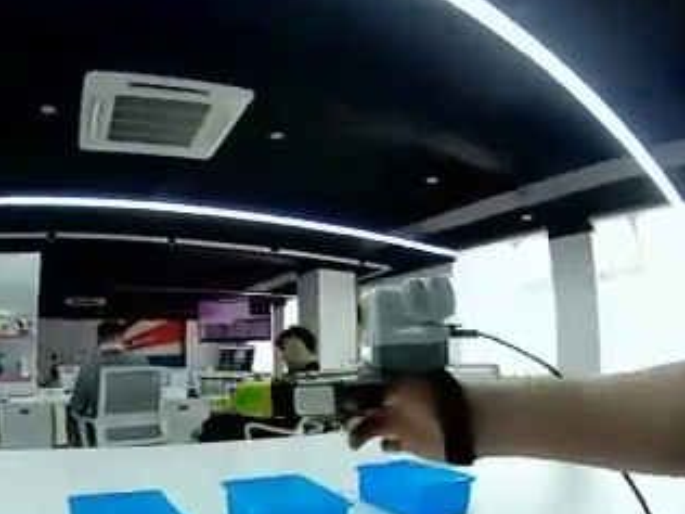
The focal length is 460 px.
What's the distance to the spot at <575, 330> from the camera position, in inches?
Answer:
175.4
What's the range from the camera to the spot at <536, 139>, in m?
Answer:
3.328
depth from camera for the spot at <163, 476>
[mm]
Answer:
743
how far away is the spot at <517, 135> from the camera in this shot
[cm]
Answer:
326.7
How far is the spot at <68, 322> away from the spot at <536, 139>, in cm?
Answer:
475.2
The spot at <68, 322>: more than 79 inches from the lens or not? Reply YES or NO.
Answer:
YES
